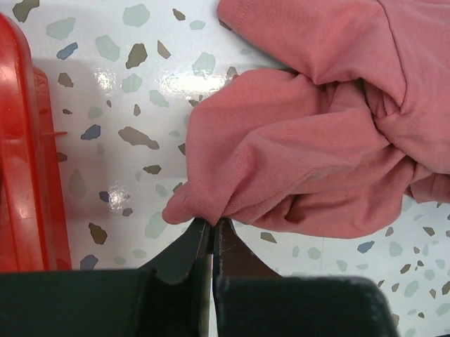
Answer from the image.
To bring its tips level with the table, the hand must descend 0.079 m.
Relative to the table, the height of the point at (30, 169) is 0.077 m.
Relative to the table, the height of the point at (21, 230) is 0.078 m.
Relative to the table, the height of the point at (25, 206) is 0.078 m.
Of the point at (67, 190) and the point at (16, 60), the point at (16, 60) is higher.
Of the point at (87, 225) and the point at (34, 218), the point at (87, 225) is lower.
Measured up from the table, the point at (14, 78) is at 0.078 m.
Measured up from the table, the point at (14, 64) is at 0.078 m.
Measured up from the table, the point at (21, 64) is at 0.076 m.
